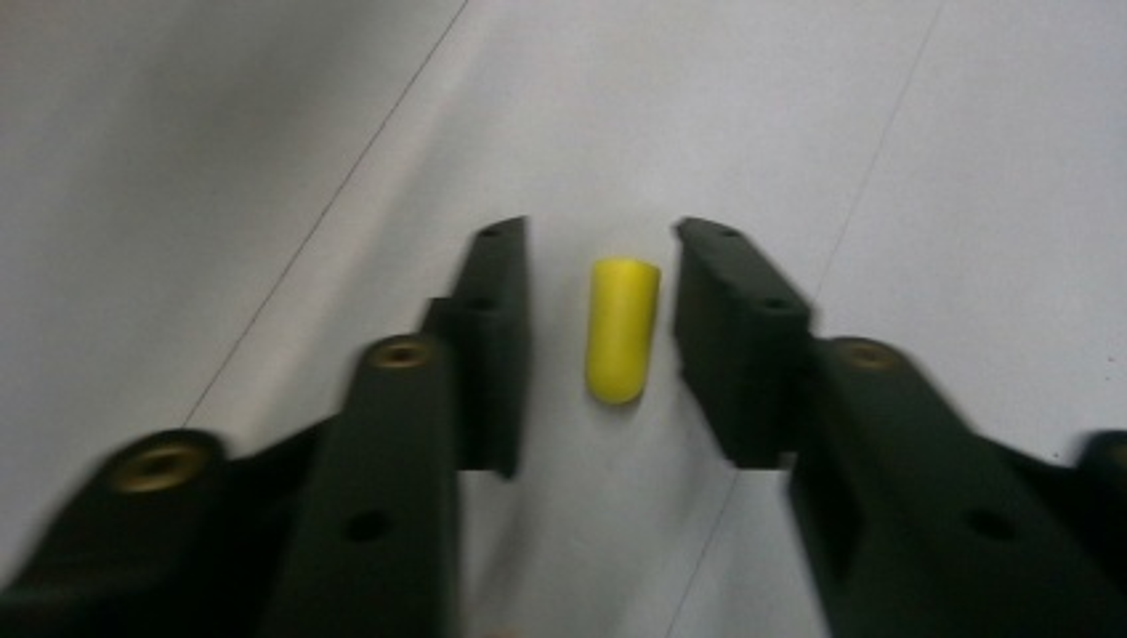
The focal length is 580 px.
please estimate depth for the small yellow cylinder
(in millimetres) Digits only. 96
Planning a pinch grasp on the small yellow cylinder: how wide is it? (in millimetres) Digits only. 11
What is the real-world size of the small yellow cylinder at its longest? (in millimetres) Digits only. 25
